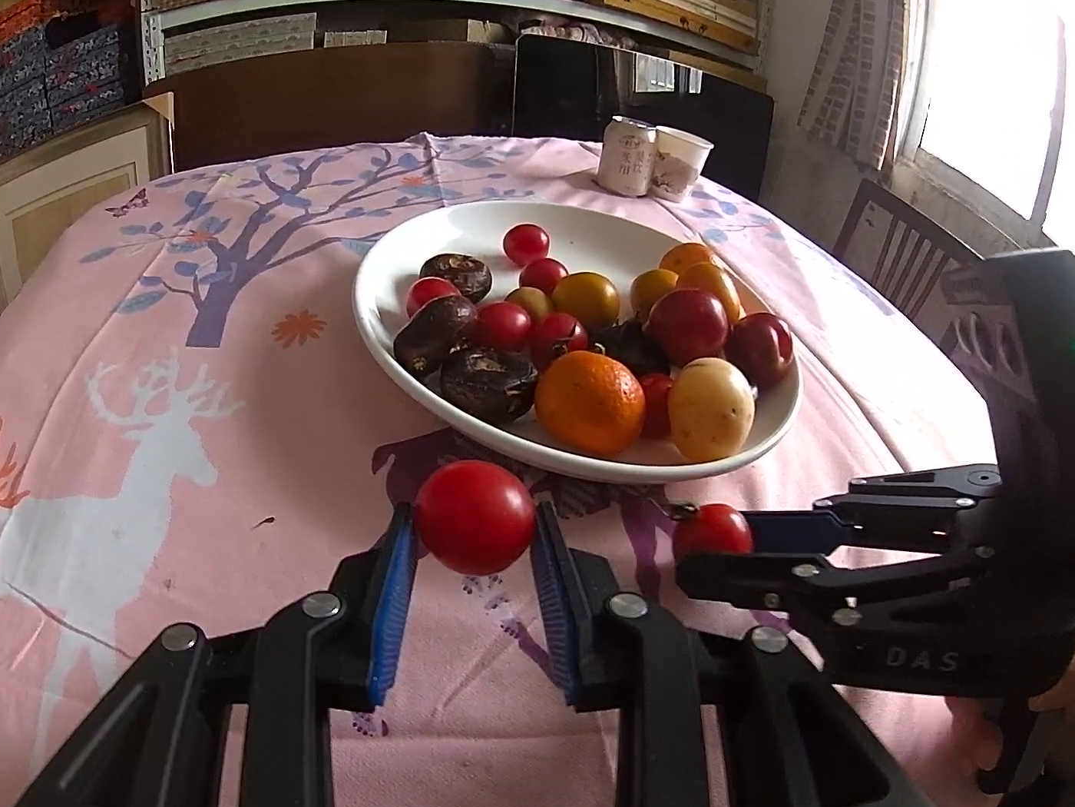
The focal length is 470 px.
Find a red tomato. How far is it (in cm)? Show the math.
Position in the image: (474, 516)
Opposite edges: (429, 476), (520, 556)
Span in pixels = √((520 - 429)² + (556 - 476)²) = 121 px
Actual span ≈ 3.0 cm
Depth = focal length × actual span / span in pixels = 470 × 3.0 / 121 = 11.7 cm
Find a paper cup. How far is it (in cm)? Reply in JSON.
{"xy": [680, 162], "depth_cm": 46.8}
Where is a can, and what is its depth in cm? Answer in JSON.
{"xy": [626, 157], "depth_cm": 46.7}
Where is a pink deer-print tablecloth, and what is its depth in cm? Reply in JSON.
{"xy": [171, 479], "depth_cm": 17.6}
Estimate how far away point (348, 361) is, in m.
0.241
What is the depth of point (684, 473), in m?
0.160
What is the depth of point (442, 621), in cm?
15.0
